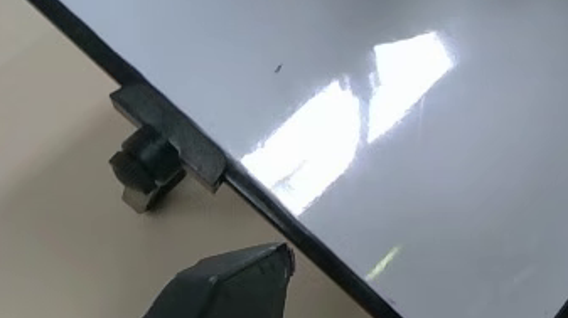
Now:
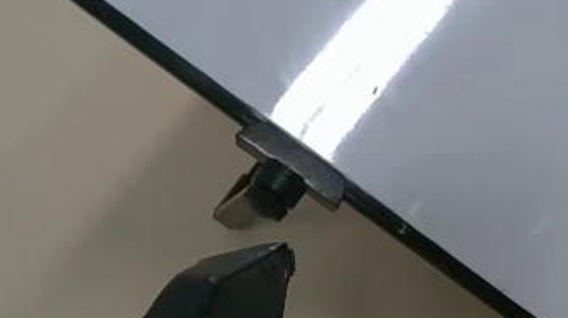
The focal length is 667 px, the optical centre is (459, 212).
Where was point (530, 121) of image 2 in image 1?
[450, 126]
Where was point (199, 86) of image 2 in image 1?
[78, 37]
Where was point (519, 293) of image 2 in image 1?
[411, 310]
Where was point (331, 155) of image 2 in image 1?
[217, 132]
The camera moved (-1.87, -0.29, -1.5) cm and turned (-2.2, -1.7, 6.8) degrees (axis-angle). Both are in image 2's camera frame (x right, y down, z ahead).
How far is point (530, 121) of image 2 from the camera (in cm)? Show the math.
In image 1: (450, 126)
Lens distortion: small
Corrected for the turn = (450, 126) rotated by (2.2, 1.7, -6.8) degrees = (458, 100)
Shift in x = 458 - 530 = -72 px
Pixels from centre = 458 - 459 = -1 px
Depth = (focal length · move right - pixels from centre · move ahead) / shift = (667 · (-1.87) - (-1) · (-1.5)) / (-72) = (-1247.29 - 1.5) / (-72) = -1248.79 / (-72) = 17.3 cm
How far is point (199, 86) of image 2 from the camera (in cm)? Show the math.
In image 1: (78, 37)
Lens distortion: small
Corrected for the turn = (78, 37) rotated by (2.2, 1.7, -6.8) degrees = (81, 58)
Shift in x = 81 - 199 = -118 px
Pixels from centre = 81 - 459 = -378 px
Depth = (focal length · move right - pixels from centre · move ahead) / shift = (667 · (-1.87) - (-378) · (-1.5)) / (-118) = (-1247.29 - 567) / (-118) = -1814.29 / (-118) = 15.4 cm
